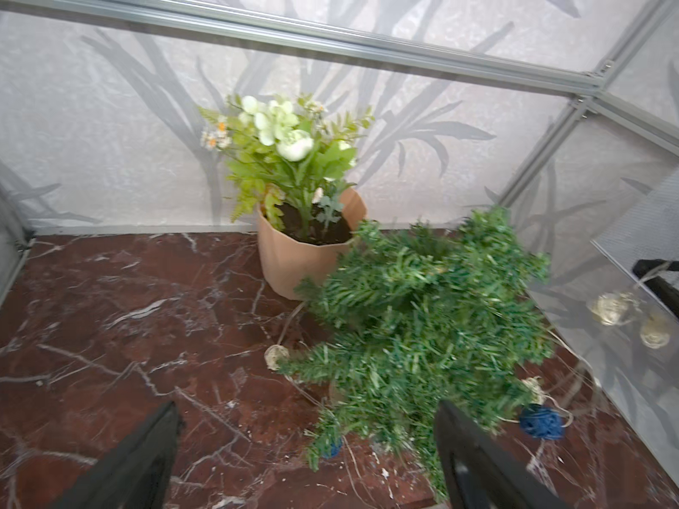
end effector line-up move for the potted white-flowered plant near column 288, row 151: left 0.022 m, up 0.031 m
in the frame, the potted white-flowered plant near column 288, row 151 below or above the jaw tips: above
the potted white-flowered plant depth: 0.373 m
